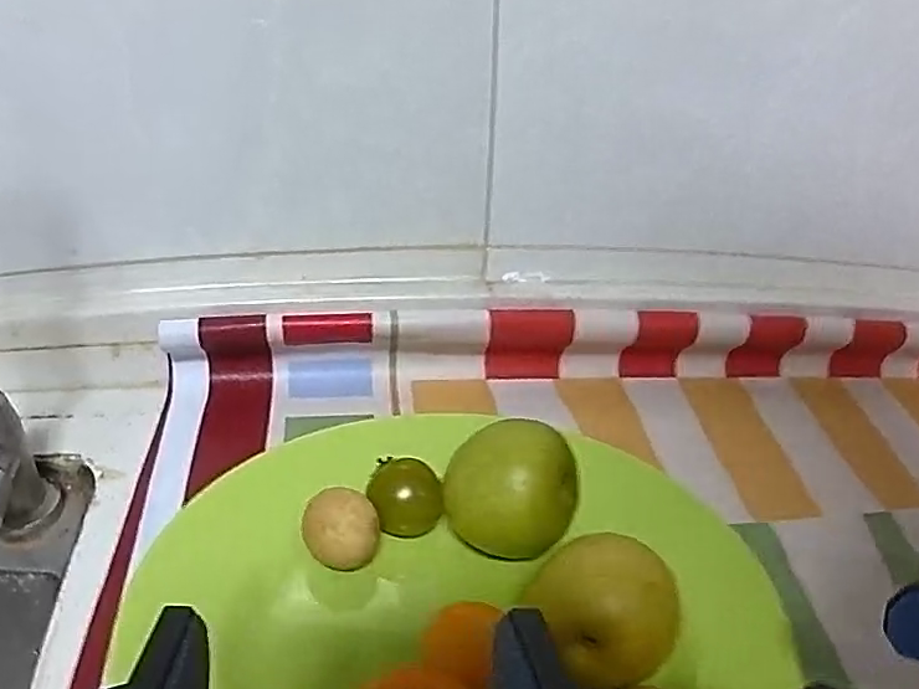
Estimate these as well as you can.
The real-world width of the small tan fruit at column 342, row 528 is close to 0.027 metres.
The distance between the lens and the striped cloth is 0.318 metres.
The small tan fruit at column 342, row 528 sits 0.260 metres from the camera.
